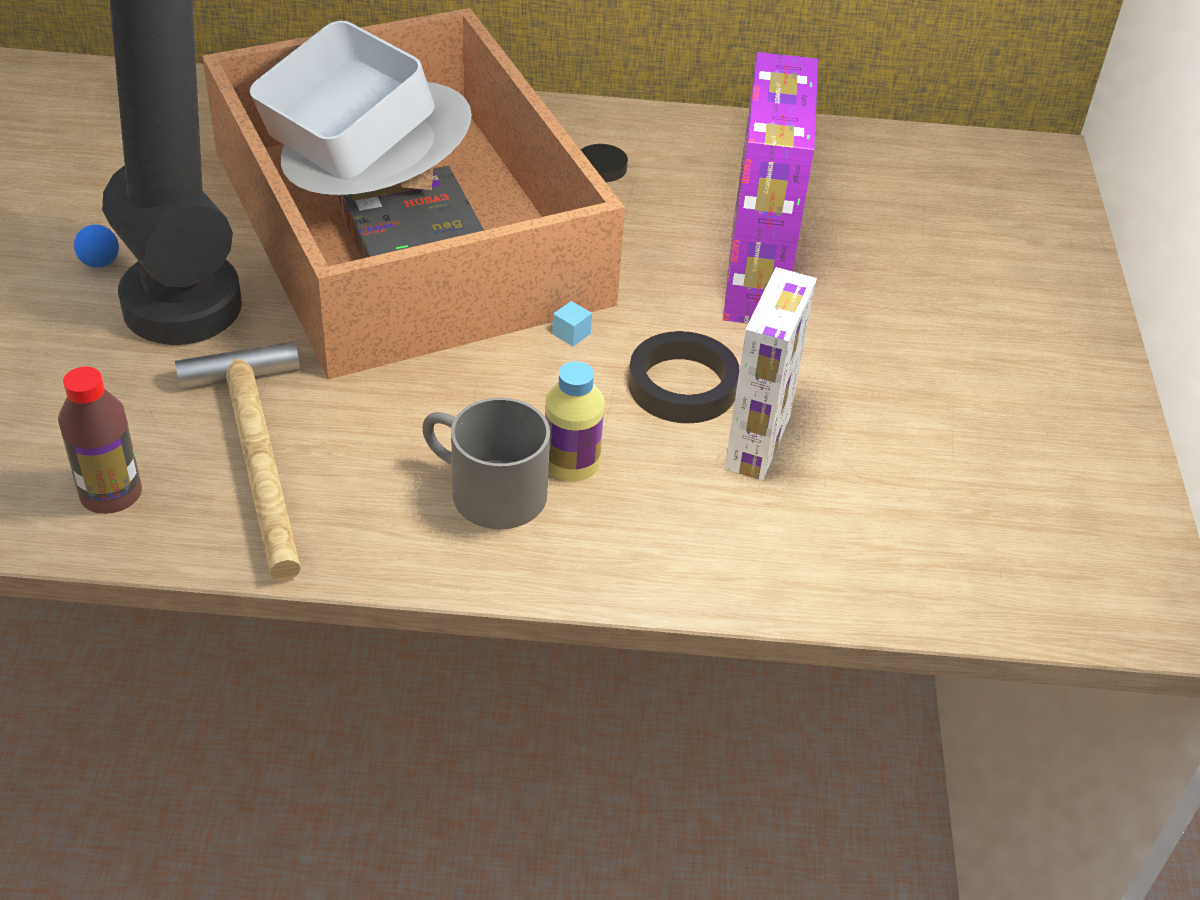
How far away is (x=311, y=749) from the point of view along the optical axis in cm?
220.4

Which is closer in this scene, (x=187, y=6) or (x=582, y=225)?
(x=187, y=6)

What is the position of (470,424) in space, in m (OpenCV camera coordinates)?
(-0.112, -0.022, 1.317)

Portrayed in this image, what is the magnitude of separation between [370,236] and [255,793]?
0.96 metres

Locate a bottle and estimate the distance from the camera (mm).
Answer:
(98, 444), 1243 mm

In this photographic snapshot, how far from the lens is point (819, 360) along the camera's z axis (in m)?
1.49

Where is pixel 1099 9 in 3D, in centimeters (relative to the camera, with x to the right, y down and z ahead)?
(56.8, -50.1, 173.8)

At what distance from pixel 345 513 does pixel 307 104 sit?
52.1 cm

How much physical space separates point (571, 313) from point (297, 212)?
27.4 cm

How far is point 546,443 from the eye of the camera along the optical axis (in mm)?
1277

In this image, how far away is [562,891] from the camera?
6.773 feet

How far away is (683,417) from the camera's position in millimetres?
1410

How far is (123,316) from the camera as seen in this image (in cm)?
146.5

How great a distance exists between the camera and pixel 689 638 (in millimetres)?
1245

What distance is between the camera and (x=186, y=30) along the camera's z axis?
50.36 inches

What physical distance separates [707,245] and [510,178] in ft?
0.77

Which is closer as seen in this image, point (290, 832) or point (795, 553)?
point (795, 553)

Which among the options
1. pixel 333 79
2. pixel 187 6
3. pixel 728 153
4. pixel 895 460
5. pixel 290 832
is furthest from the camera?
pixel 290 832
